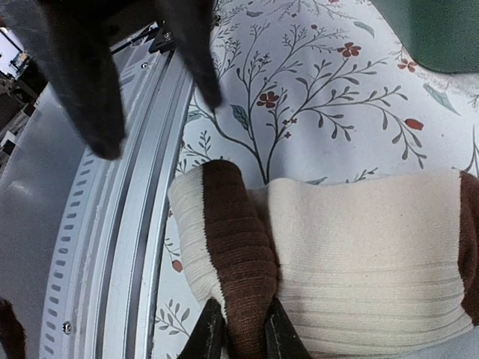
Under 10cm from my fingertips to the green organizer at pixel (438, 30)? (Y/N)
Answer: N
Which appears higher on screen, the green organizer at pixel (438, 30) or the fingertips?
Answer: the green organizer at pixel (438, 30)
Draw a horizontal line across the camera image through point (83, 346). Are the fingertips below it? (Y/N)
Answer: N
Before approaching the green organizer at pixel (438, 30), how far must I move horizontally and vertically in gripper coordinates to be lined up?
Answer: right: 11.3cm / up: 12.2cm
